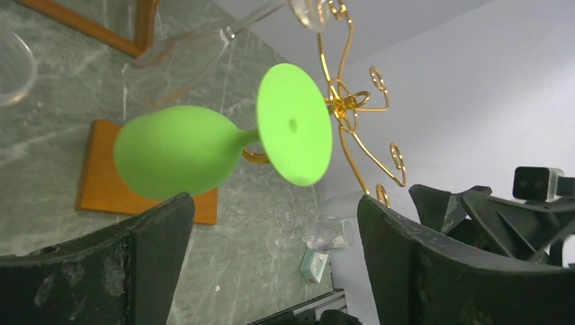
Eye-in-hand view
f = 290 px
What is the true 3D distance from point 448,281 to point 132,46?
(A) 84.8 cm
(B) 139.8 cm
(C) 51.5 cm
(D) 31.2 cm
C
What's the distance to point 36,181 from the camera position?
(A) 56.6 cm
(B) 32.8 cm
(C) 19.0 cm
B
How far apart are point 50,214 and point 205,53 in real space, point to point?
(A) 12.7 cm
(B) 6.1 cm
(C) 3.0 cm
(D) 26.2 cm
D
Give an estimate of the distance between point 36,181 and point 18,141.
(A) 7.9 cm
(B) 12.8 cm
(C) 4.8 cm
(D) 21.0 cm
C
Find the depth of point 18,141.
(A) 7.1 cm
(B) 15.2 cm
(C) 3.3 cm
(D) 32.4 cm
D
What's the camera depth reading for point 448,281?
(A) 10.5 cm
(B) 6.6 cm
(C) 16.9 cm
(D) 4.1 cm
B
